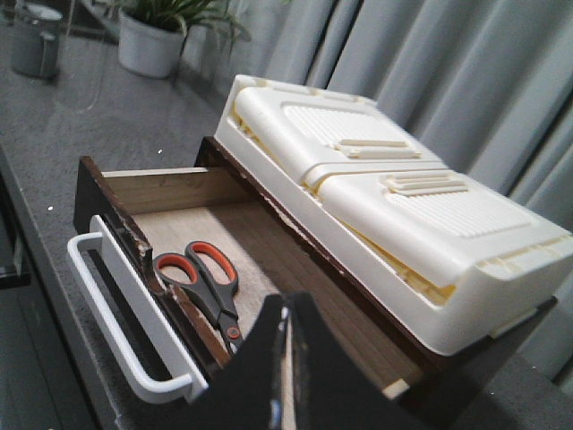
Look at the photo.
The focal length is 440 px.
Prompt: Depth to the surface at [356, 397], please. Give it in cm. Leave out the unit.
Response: 6.8

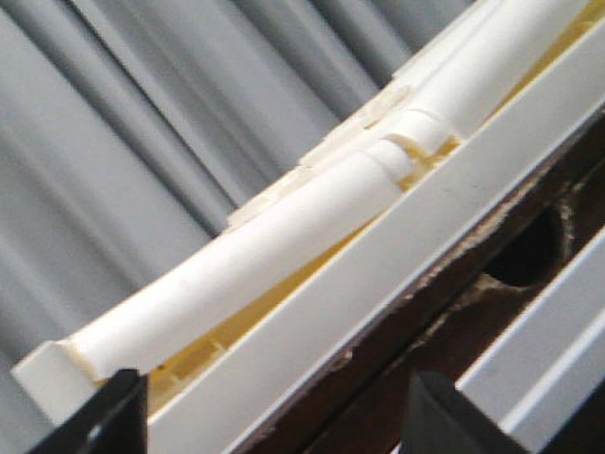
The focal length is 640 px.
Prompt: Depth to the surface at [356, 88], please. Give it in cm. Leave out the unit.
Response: 85.1

